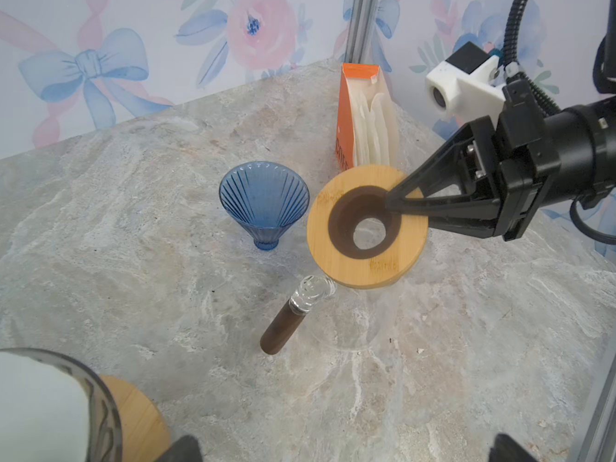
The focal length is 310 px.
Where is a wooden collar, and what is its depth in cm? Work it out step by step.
Location: (370, 272)
Endpoints: (337, 175), (393, 282)
Size in the image = √((393 - 337)² + (282 - 175)²) = 121 px
Real size ≈ 9.9 cm
Distance from the camera = focal length × real size / size in the image = 310 × 9.9 / 121 = 25.4 cm
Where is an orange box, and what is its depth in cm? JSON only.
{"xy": [345, 118], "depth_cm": 43.9}
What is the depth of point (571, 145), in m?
0.199
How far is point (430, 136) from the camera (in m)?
0.605
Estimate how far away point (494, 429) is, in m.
0.335
